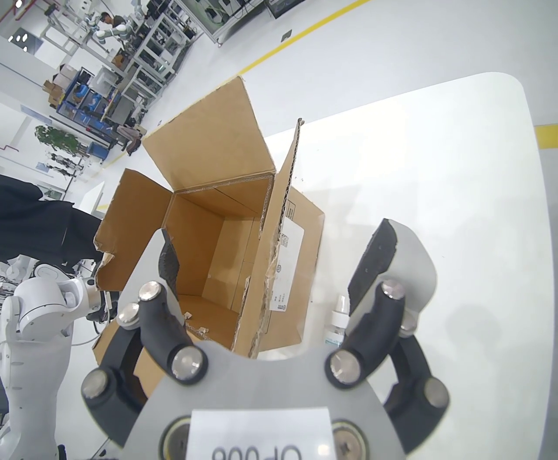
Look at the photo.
**Question:** In three-dimensional space, how far apart are the potted plant seen at (49, 136) and the spot at pixel (82, 175)? Use a full sentence.
**Answer:** The estimated distance from the spot at pixel (82, 175) to the potted plant seen at (49, 136) is 123.1cm.

**Question:** Which of the spot at pixel (82, 175) and the potted plant seen at (49, 136) is at the greater distance from the camera? Use a full sentence.
**Answer:** Of the spot at pixel (82, 175) and the potted plant seen at (49, 136), the one sitting further away is the spot at pixel (82, 175).

**Question:** What's the depth to the spot at pixel (356, 146)? Use a full sentence.
**Answer:** The depth at the spot at pixel (356, 146) is 39.9cm.

**Question:** Tell me if the spot at pixel (311, 179) is beyond 110cm from the camera.
**Answer:** Nope

**Question:** Check whether the spot at pixel (432, 21) lies at a greater depth than the spot at pixel (115, 271).
**Answer:** Yep

